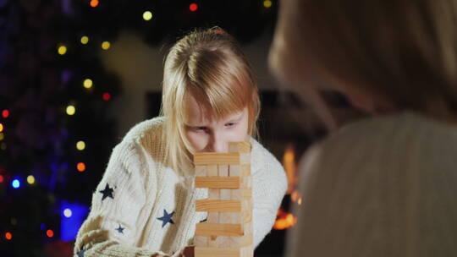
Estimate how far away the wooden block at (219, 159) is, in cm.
147.5
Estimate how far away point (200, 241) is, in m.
1.49
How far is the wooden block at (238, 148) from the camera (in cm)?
147.6
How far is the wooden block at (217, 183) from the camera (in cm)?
148.1
